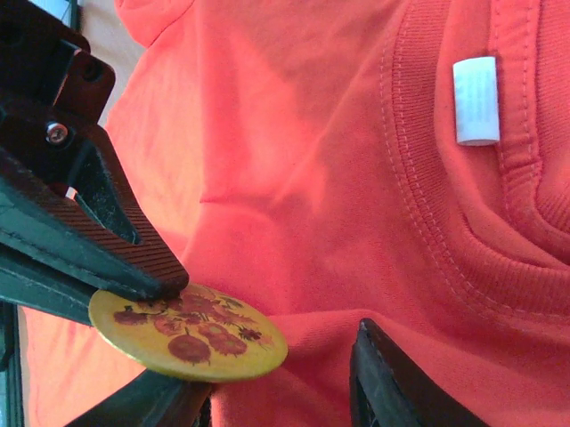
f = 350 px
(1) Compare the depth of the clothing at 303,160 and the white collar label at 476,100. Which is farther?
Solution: That would be the clothing.
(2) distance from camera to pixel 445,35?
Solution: It's roughly 11.2 cm from the lens.
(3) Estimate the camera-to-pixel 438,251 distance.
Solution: Estimated at 10.8 cm.
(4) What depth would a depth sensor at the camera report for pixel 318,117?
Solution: Somewhere near 15.2 cm.
